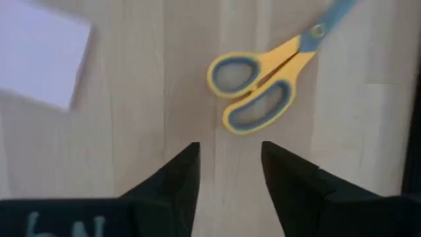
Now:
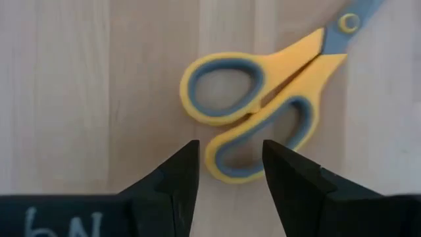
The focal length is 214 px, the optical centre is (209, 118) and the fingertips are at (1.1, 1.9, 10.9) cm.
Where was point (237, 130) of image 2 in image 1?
[242, 101]
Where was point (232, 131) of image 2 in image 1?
[239, 103]
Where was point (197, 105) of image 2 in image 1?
[217, 86]
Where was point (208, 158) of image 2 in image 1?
[224, 119]
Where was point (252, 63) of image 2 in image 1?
[252, 59]
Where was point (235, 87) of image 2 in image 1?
[242, 74]
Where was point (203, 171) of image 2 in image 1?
[221, 127]
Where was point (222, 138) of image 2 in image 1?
[232, 107]
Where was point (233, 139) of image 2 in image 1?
[240, 107]
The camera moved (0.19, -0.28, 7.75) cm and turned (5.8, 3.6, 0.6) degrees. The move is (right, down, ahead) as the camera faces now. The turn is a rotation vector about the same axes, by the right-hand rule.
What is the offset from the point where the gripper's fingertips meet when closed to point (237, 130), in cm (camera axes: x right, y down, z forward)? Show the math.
In image 1: (242, 101)
Lens distortion: small
With the camera's turn undone = (242, 101) rotated by (-5.8, -3.6, -0.6) degrees = (228, 122)
Disparity in x = 228 − 237 = -9 px, too small to triangulate
Depth ≈ 11.6 cm
Right of the camera = (x − centre x) × depth / focal length = (237 − 209) × 11.6 / 214 = 1.5 cm
Down from the camera = (y − centre y) × depth / focal length = (130 − 118) × 11.6 / 214 = 0.7 cm
From the fingertips = (right, down, depth) − fingertips = (1.5, 0.7, 11.6) − (1.1, 1.9, 10.9) = (0.4, -1.2, 0.7) cm
Between the fingers? maybe
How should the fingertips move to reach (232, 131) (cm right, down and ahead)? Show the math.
In image 1: (239, 103)
Lens distortion: small
With the camera's turn undone = (239, 103) rotated by (-5.8, -3.6, -0.6) degrees = (225, 124)
Disparity in x = 225 − 232 = -7 px, too small to triangulate
Depth ≈ 11.6 cm
Right of the camera = (x − centre x) × depth / focal length = (232 − 209) × 11.6 / 214 = 1.2 cm
Down from the camera = (y − centre y) × depth / focal length = (131 − 118) × 11.6 / 214 = 0.7 cm
From the fingertips = (right, down, depth) − fingertips = (1.2, 0.7, 11.6) − (1.1, 1.9, 10.9) = (0.1, -1.2, 0.7) cm
Between the fingers? maybe
